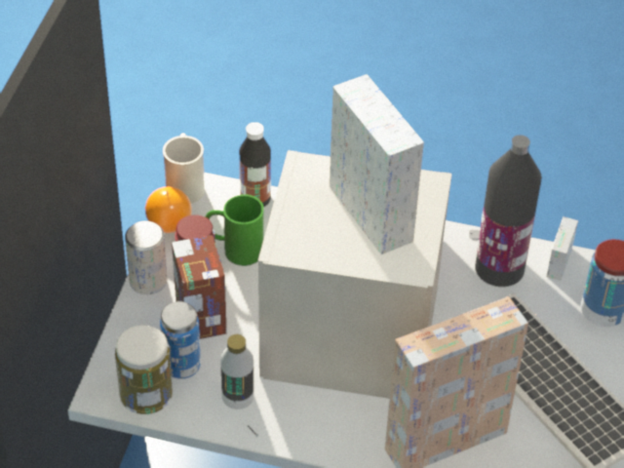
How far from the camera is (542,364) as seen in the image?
102.28 inches

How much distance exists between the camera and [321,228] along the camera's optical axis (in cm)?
242.2

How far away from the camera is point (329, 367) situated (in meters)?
2.532

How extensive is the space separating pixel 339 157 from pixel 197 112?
6.134 feet

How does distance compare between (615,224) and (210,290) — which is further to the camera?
(615,224)

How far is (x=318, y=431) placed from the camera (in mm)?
2519

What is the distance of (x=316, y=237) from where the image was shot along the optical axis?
241.0cm

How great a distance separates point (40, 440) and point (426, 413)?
82.3cm

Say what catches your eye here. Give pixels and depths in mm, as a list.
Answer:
- bottle [237,373]: 2474 mm

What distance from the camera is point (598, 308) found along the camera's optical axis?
264.2cm

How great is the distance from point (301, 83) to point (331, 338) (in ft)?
6.309

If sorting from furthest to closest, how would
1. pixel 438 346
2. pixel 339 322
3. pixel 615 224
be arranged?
pixel 615 224 > pixel 339 322 > pixel 438 346

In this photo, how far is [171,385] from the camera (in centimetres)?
252.9

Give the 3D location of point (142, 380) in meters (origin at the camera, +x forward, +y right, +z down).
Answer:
(2.460, -0.265, 0.230)

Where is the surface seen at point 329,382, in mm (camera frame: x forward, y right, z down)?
(2562, 28, 242)

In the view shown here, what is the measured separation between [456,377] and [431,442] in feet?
0.495

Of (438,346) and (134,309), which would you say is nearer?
(438,346)

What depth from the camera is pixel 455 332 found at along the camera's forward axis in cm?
229.9
